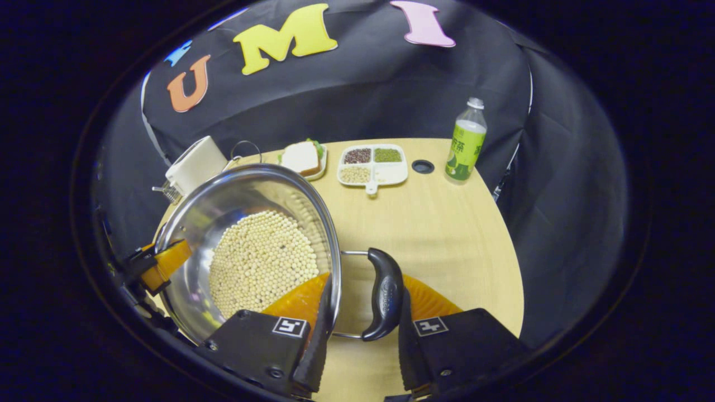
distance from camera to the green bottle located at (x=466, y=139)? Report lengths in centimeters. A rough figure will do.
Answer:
26 centimeters or so.
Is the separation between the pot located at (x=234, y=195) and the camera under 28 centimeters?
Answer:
yes
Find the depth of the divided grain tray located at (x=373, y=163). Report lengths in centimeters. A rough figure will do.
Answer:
It's 42 centimeters away.
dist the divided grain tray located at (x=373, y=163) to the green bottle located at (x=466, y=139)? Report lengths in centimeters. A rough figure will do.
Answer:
Roughly 22 centimeters.
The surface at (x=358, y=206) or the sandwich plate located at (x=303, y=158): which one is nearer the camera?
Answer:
The nearer one is the surface at (x=358, y=206).
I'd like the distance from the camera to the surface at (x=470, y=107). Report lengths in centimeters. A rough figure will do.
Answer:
22 centimeters from the camera.
